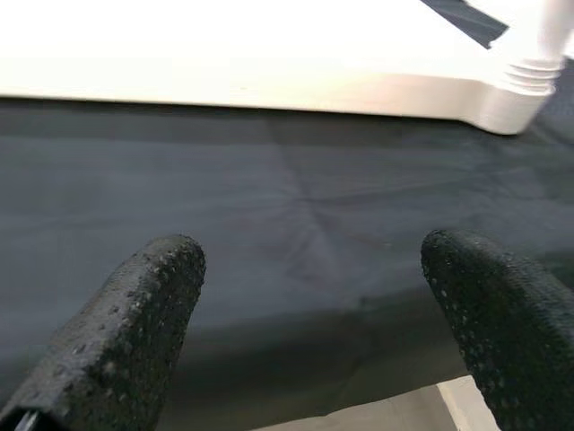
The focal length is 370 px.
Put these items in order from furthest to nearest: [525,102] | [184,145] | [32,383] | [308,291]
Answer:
[525,102] → [184,145] → [308,291] → [32,383]

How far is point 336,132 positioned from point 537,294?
8.11 inches

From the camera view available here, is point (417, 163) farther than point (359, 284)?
Yes

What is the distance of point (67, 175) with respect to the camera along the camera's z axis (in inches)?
7.39

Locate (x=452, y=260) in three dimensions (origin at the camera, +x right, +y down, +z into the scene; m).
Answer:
(0.039, 0.011, 0.088)

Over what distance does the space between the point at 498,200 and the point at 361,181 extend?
0.093 meters

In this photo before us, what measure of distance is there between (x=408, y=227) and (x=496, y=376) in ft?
0.438

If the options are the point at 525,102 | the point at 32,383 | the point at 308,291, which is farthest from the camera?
the point at 525,102

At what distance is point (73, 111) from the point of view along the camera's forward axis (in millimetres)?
226

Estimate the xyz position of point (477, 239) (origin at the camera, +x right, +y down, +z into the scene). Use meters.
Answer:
(0.043, 0.005, 0.085)

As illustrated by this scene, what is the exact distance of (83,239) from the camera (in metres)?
0.161

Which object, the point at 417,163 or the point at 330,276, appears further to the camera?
the point at 417,163

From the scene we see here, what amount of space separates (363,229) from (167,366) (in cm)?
13.4

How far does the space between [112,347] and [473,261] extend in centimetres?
7.3

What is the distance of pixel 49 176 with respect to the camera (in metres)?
0.185

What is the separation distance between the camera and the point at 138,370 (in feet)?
0.206

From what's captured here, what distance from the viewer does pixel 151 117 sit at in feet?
0.770

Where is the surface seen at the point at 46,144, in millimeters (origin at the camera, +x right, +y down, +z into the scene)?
(-136, -40, 202)

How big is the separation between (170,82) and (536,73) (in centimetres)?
26.5

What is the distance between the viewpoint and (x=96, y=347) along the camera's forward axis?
0.183ft

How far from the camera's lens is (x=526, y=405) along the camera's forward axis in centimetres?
6.5

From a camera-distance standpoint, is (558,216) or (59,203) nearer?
(59,203)

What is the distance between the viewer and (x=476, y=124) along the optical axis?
30.0 centimetres
